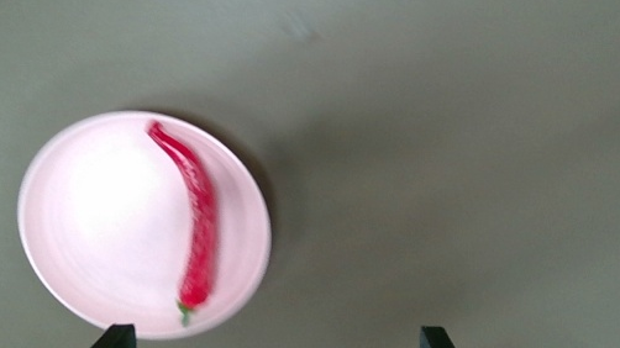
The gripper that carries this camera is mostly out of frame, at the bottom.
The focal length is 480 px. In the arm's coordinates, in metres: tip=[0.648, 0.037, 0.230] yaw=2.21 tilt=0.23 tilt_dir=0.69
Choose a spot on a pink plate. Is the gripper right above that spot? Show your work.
Pink plate: pixel (104, 209)
Going straight down, the gripper lands at: (292, 142)
Offset right in the image ≈ -0.155 m
Offset up in the image ≈ -0.049 m
Image right, in the arm's axes = (cos(yaw), sin(yaw)) = (cos(2.21), sin(2.21)) = (-0.597, 0.803)
Image up, in the arm's axes = (-sin(yaw), cos(yaw)) = (-0.803, -0.597)
Move = offset right × image right + offset up × image up = -0.155 × (-0.597, 0.803) + (-0.049) × (-0.803, -0.597) = (0.132, -0.095) m
Target = tip + move = (0.648, 0.037) + (0.132, -0.095) = (0.780, -0.058) m
Distance to move = √(0.132² + (-0.095)²) = 0.163 m
Lined up (within 0.02 m)? 0.163 ≥ 0.02, so no
